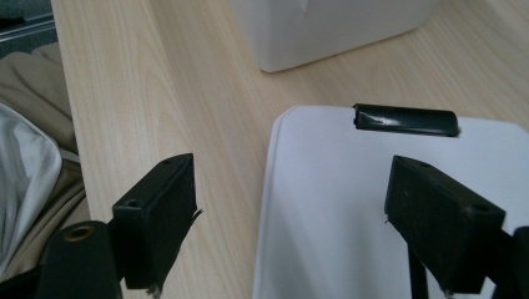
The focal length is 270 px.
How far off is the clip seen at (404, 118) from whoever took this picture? approximately 18.2 cm
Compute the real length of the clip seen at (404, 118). approximately 6.7 cm
